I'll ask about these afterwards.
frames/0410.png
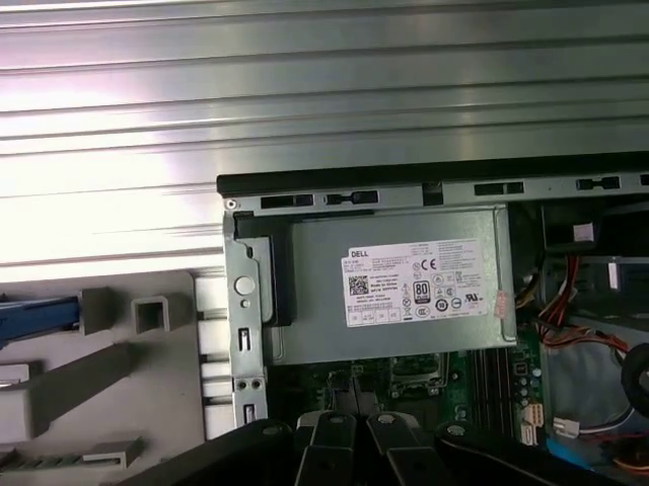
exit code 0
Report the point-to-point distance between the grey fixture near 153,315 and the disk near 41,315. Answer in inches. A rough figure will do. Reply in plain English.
Close to 3 inches.

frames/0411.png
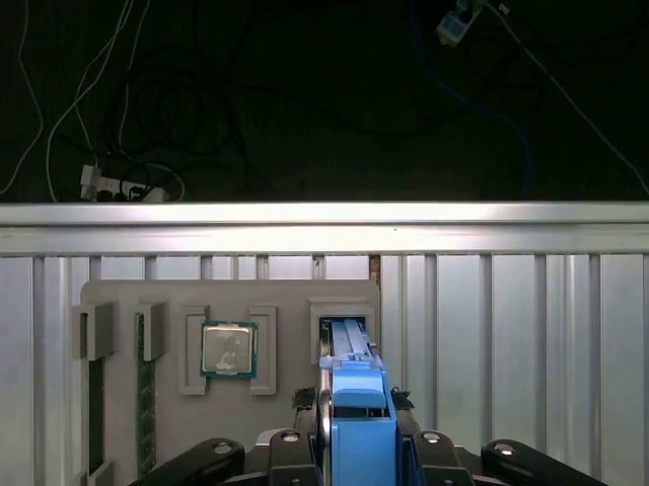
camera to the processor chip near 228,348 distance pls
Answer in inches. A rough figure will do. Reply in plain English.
Depth: 10 inches.

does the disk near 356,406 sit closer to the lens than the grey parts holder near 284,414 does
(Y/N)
Y

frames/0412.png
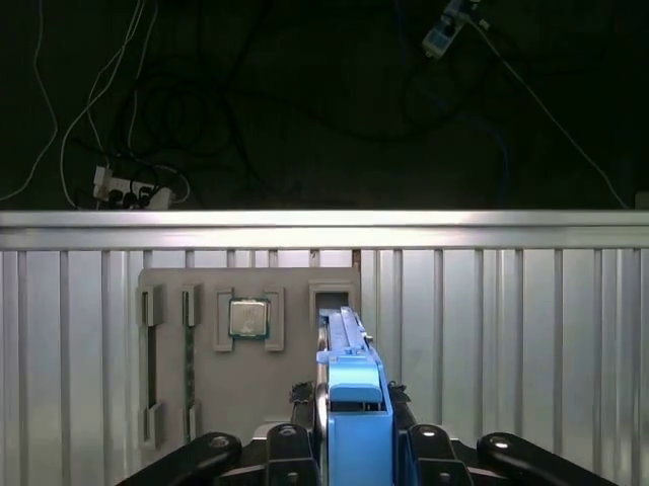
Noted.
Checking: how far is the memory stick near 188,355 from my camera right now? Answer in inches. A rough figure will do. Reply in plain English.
The camera is 14 inches from the memory stick near 188,355.

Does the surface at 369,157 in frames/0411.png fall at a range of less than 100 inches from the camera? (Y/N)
Y

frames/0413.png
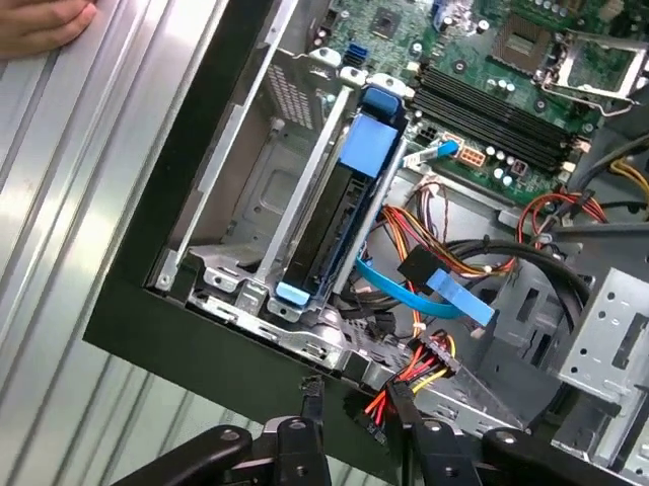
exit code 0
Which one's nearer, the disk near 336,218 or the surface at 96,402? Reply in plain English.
Pretty sure it's the disk near 336,218.

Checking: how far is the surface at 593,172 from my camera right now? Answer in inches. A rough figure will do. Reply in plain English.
It's 13 inches away.

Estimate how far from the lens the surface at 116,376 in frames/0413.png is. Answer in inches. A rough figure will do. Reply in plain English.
It's 15 inches away.

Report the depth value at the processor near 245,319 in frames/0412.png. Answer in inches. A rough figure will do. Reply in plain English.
The depth is 14 inches.

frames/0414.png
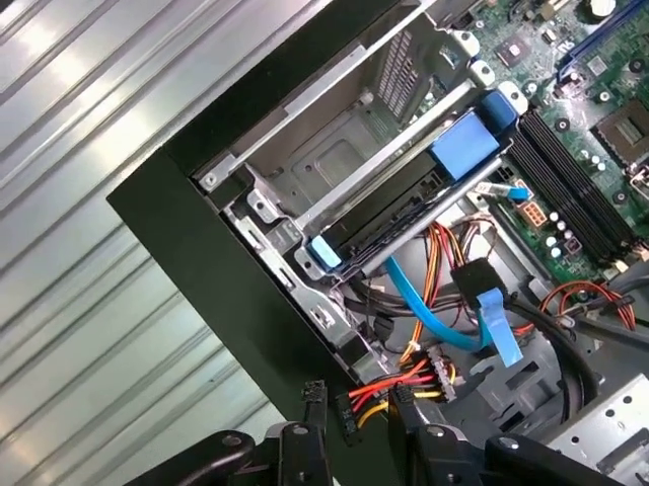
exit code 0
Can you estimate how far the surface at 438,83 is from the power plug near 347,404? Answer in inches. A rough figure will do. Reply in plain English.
Straight line: 7 inches.

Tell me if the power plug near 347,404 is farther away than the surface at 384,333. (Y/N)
N

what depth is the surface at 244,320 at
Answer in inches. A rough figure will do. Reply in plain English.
Its depth is about 7 inches.

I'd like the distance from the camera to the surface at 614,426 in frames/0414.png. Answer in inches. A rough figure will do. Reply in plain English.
7 inches or so.

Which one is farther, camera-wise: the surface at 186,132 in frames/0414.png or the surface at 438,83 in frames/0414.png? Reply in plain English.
Farther: the surface at 438,83 in frames/0414.png

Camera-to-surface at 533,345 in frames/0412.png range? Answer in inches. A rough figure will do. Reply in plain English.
Its depth is about 15 inches.

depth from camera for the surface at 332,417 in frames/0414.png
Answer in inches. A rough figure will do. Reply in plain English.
Approximately 7 inches.

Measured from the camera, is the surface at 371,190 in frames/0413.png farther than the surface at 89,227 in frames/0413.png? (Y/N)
N

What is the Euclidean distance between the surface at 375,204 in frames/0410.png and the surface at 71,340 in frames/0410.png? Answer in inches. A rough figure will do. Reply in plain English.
My estimate is 12 inches.

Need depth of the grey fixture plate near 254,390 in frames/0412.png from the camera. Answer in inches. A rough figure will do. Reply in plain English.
I'd say 15 inches.

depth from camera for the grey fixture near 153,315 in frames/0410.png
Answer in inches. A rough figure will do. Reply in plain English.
Roughly 13 inches.

